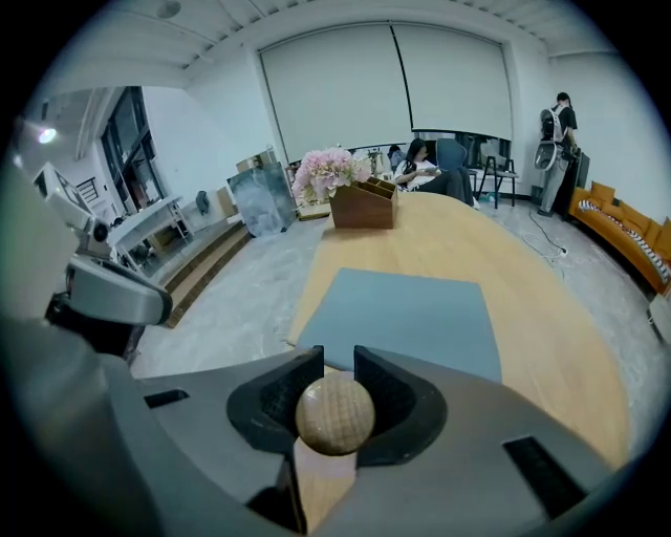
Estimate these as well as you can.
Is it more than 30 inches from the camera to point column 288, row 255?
yep
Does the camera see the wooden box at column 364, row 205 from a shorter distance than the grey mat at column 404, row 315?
nope
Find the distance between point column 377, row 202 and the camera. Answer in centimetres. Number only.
34.3
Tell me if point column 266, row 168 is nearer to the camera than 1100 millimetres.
nope
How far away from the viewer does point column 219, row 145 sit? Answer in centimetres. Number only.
161.0
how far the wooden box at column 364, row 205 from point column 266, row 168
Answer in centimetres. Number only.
172.8
